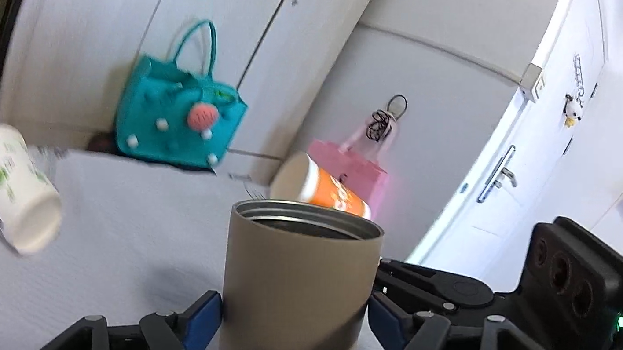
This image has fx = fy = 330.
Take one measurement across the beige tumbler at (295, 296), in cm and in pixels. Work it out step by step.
Actual size ≈ 6.0 cm
Endpoints: (223, 289), (365, 303)
Size in pixels = √((365 - 223)² + (303 - 289)²) = 143 px
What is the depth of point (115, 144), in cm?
70.1
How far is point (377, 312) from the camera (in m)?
0.136
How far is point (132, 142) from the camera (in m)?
0.683
